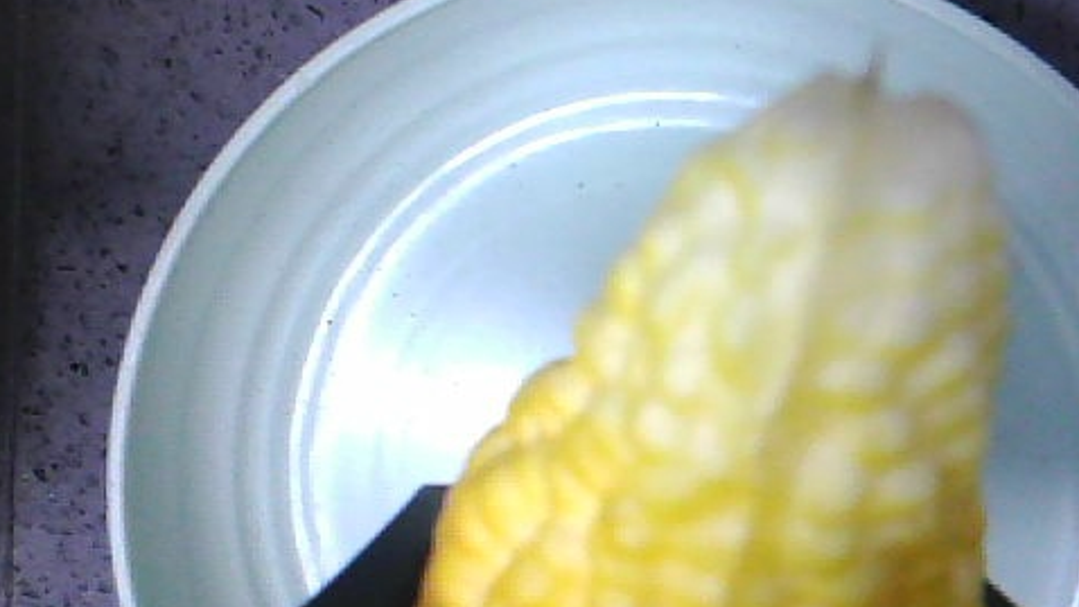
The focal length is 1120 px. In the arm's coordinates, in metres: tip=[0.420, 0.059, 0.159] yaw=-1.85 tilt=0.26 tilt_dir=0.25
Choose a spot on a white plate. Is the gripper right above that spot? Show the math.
White plate: at (396, 240)
Going straight down, the gripper lands at: (662, 567)
Offset right in the picture ≈ -0.060 m
Offset up in the picture ≈ 0.024 m
Picture right, in the arm's axes = (cos(yaw), sin(yaw)) = (cos(-1.85), sin(-1.85)) = (-0.276, -0.961)
Picture up, in the arm's axes = (-sin(yaw), cos(yaw)) = (0.961, -0.276)
Move = offset right × picture right + offset up × picture up = -0.060 × (-0.276, -0.961) + 0.024 × (0.961, -0.276) = (0.040, 0.051) m
Target = tip + move = (0.420, 0.059) + (0.040, 0.051) = (0.460, 0.110) m
Distance to move = √(0.040² + 0.051²) = 0.065 m
Lined up (within 0.02 m)? 0.065 ≥ 0.02, so no
